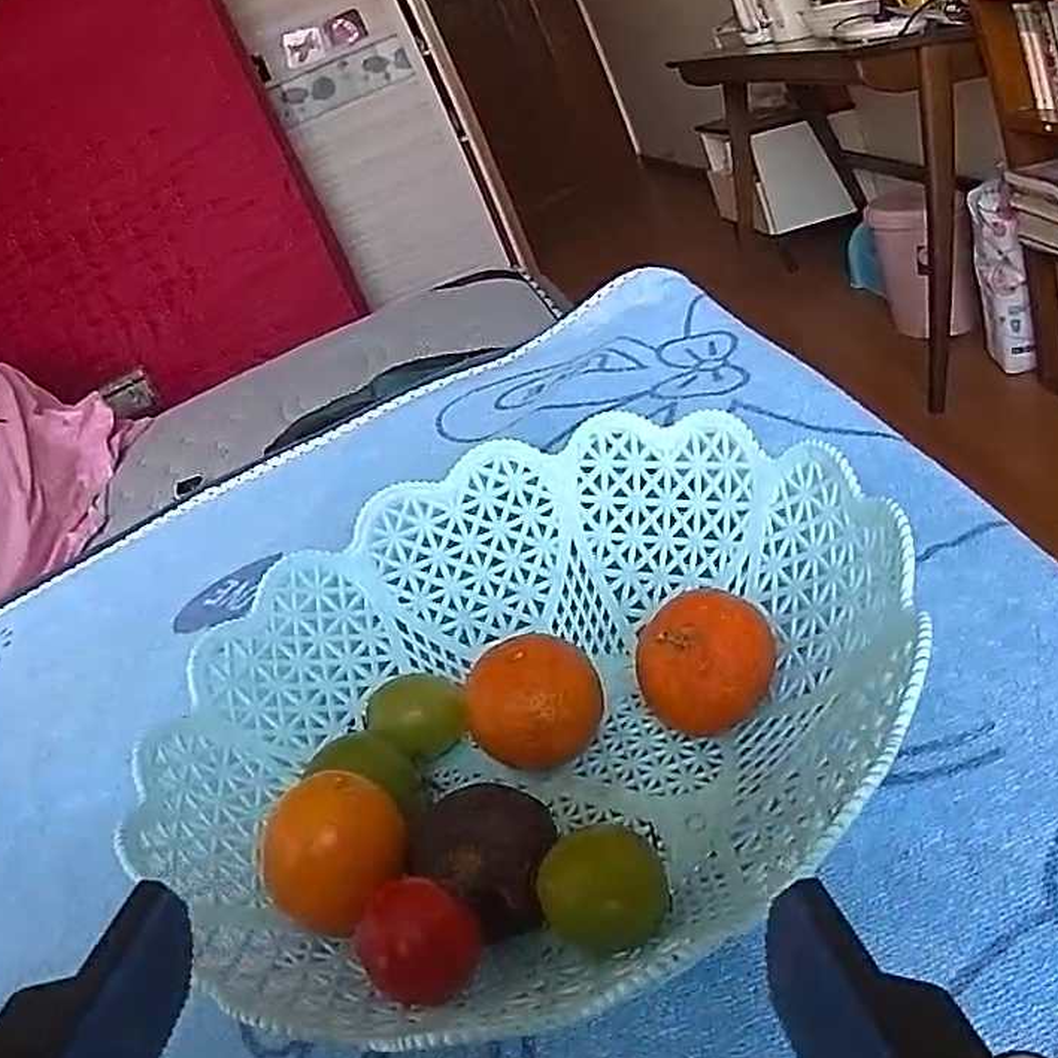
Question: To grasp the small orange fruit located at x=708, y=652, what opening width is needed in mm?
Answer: approximately 38mm

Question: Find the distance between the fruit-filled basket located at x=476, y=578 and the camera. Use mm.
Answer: approximately 317mm

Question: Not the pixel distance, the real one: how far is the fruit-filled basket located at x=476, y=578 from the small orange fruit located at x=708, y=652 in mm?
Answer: approximately 109mm

